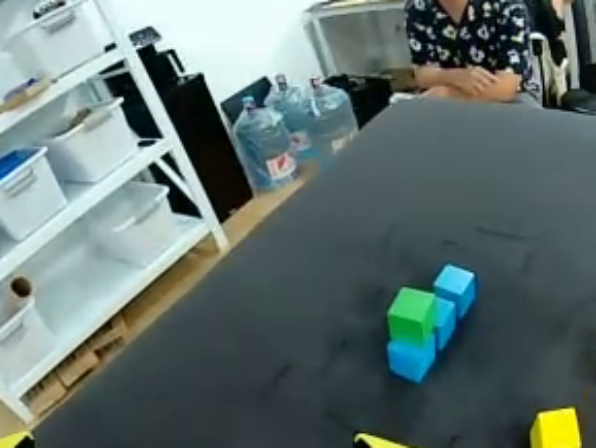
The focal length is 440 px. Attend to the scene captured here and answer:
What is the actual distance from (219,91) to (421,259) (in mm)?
2079

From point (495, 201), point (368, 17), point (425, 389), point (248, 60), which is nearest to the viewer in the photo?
point (425, 389)

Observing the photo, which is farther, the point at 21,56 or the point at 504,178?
the point at 21,56

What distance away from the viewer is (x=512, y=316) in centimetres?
35.5

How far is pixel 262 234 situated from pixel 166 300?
119.8 cm

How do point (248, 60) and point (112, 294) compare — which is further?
point (248, 60)

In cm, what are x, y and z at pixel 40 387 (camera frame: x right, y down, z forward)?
(-94.5, 60.3, 132.6)

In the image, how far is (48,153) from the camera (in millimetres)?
1412

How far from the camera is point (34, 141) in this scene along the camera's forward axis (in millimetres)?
1520

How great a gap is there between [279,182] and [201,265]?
62.4 centimetres

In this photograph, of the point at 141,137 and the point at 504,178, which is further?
the point at 141,137

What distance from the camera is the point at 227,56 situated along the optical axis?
2297 millimetres

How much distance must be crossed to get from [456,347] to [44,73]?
1452 millimetres

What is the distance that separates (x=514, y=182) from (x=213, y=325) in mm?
416

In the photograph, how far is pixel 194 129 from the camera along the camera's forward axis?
6.035ft

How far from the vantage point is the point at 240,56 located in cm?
236.2

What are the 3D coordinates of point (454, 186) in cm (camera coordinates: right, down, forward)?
(20.7, -5.2, 54.4)

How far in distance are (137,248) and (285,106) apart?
1028mm

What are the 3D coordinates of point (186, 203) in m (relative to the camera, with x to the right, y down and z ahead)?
(-0.492, -0.096, 1.895)

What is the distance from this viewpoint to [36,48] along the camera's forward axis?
1.165 m

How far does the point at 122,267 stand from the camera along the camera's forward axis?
1638 mm

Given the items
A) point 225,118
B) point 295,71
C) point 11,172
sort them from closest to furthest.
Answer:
point 11,172 < point 225,118 < point 295,71

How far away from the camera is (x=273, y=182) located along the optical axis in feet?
7.037
